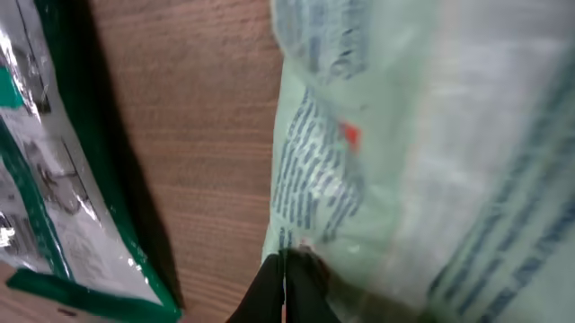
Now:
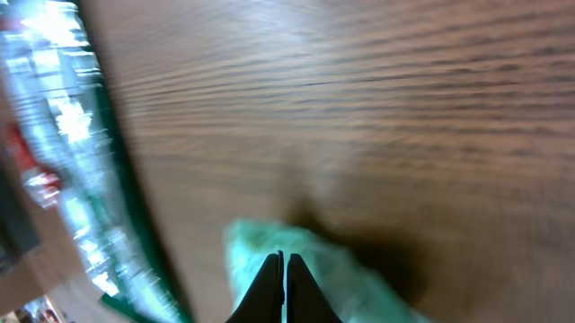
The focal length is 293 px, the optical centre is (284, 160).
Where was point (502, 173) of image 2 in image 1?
out of view
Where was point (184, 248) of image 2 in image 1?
[173, 149]
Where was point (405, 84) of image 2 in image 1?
out of view
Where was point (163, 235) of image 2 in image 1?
[131, 138]
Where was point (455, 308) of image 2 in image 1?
out of view
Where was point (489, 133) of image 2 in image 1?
out of view
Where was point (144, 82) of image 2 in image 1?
out of view
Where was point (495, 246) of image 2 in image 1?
out of view
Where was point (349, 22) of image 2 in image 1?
out of view
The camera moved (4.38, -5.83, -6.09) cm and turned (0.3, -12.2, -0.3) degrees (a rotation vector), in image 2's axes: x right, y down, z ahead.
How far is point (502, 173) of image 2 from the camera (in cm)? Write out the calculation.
Match in image 1: out of view, so can't triangulate
Depth by eye ≈ 7.0 cm
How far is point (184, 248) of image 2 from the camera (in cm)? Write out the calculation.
Match in image 1: (173, 149)
Lens distortion: small
Without the rotation = (173, 149) rotated by (-0.3, 12.2, 0.3) degrees = (240, 151)
Shift in y = 151 - 248 = -97 px
Pixels from centre = 151 - 160 = -9 px
Depth = (focal length * move down - pixels from centre * move ahead) / shift = (293 * (-5.83) - (-9) * (-6.09)) / (-97) = (-1708.19 - 54.81) / (-97) = -1763 / (-97) = 18.2 cm
